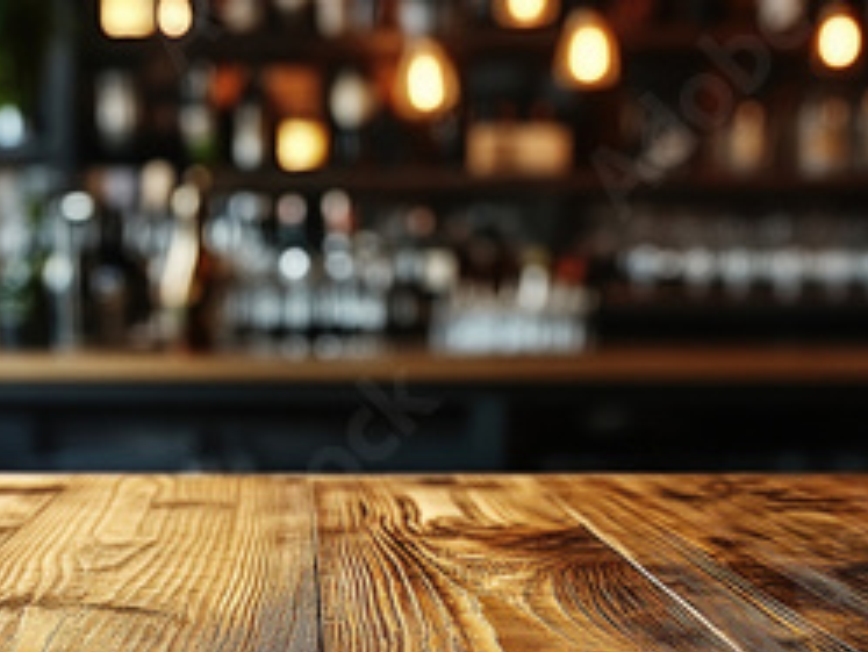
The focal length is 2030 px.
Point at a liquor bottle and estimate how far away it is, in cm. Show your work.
Location: (189, 273)
Edge pixels: (189, 172), (189, 350)
Apparent size = 350 - 172 = 178 px
Physical size ≈ 31.1 cm
Depth = focal length · physical size / apparent size = 2030 · 31.1 / 178 = 354.7 cm
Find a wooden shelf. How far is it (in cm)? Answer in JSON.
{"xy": [625, 36], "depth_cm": 376.4}
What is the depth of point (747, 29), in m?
3.783
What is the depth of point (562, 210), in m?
3.942
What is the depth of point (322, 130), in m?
3.806
